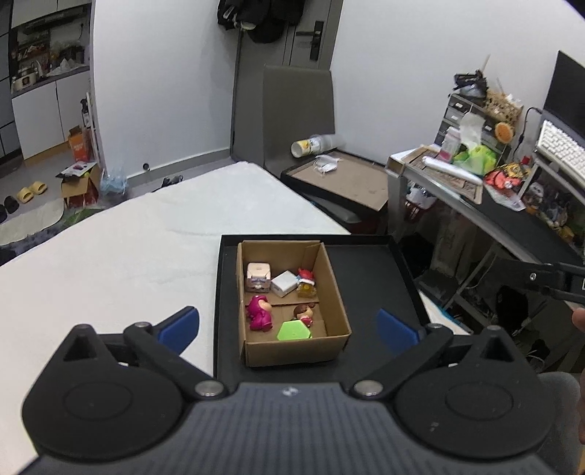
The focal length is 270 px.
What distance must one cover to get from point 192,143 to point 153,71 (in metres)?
0.587

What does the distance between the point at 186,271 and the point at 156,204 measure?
0.271 metres

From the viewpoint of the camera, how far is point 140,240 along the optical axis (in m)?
0.581

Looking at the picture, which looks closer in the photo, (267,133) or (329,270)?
(329,270)

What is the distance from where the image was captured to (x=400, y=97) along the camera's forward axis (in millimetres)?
872

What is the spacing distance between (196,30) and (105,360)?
5.701 ft

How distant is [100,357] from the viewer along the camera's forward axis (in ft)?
0.203

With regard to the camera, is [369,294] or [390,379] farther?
[369,294]

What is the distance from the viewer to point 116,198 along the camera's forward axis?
4.452ft

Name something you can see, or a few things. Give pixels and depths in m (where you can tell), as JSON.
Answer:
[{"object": "white table", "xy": [109, 256], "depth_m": 0.531}, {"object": "cardboard box", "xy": [335, 292], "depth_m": 0.428}, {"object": "pale pink cube toy", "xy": [259, 277], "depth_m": 0.481}, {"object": "white block", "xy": [285, 284], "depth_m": 0.505}, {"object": "brown-haired doll", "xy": [304, 314]}]

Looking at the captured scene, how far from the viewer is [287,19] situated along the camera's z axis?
0.997 m

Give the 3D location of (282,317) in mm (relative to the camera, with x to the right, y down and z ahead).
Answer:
(-12, 132, 478)

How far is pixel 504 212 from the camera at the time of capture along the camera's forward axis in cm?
47.2

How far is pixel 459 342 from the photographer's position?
0.079m

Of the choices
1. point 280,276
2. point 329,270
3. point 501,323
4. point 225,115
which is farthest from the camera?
point 225,115

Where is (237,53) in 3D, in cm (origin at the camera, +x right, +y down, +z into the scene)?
(-33.2, -122.4, 141.5)

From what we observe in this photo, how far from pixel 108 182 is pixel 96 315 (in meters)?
1.175

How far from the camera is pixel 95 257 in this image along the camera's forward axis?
51.9 centimetres
